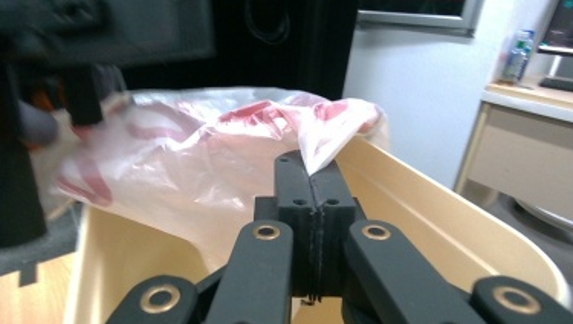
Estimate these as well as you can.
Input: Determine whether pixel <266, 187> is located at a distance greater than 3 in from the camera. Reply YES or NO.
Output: YES
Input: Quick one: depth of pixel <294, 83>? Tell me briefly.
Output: Pixel <294, 83> sits 67.2 in from the camera.
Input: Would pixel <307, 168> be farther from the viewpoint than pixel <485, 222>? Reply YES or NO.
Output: NO
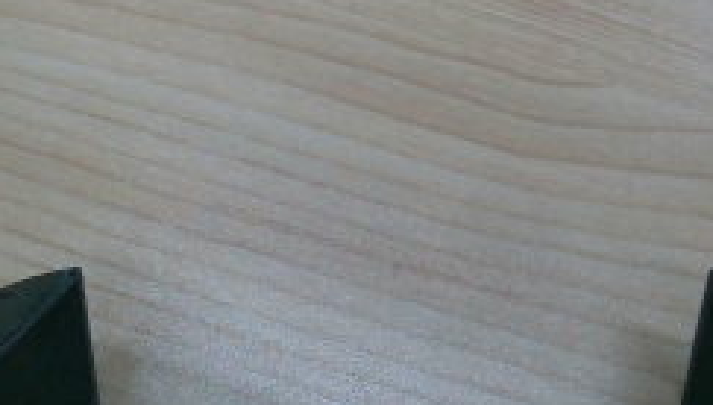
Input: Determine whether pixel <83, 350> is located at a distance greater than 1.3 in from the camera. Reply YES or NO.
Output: YES
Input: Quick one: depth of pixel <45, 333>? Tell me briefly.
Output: Pixel <45, 333> sits 2.7 in from the camera.
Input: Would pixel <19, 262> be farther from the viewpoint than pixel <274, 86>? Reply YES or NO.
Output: NO
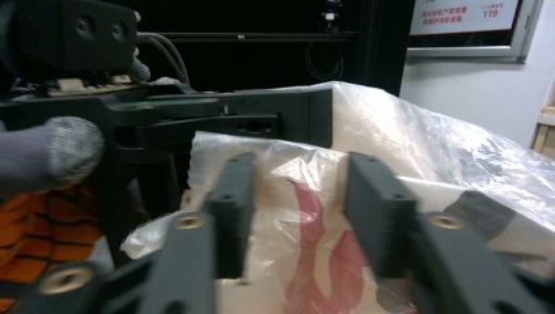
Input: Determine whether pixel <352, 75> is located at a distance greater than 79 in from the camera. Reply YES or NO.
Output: NO
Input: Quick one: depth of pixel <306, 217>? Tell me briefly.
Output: Pixel <306, 217> sits 3.9 in from the camera.
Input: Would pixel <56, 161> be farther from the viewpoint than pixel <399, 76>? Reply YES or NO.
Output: NO
